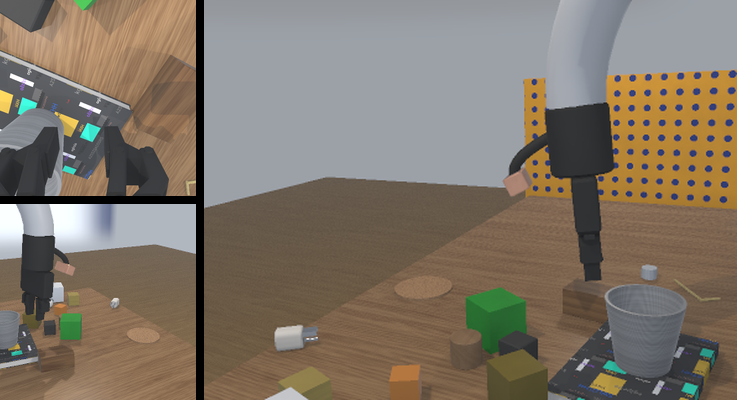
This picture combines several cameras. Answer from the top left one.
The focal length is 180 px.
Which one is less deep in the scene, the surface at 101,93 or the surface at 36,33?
the surface at 36,33
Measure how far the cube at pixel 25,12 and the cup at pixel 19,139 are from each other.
10.6 cm
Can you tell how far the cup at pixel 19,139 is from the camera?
14.3 cm
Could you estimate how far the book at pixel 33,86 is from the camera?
19.6 cm
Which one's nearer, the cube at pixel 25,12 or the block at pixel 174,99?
the cube
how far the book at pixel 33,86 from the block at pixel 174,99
14.8 cm
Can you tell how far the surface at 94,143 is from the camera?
23.1 cm
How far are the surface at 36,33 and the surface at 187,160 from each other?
26.3 cm
